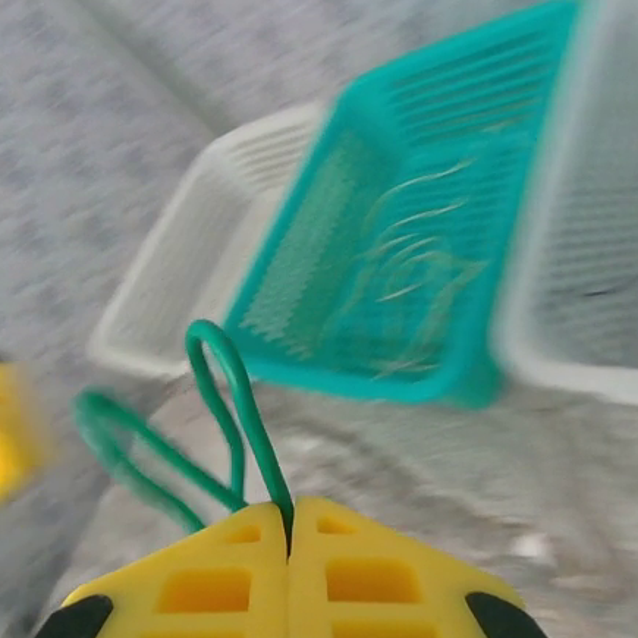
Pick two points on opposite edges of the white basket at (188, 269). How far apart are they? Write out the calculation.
Real size ~ 35.7 cm
Edges: (130, 373), (279, 113)
Apparent size = sqrt((279 - 130)**2 + (373 - 113)**2) = 300 px
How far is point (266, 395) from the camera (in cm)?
60.4
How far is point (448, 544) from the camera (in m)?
0.387
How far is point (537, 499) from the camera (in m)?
0.363
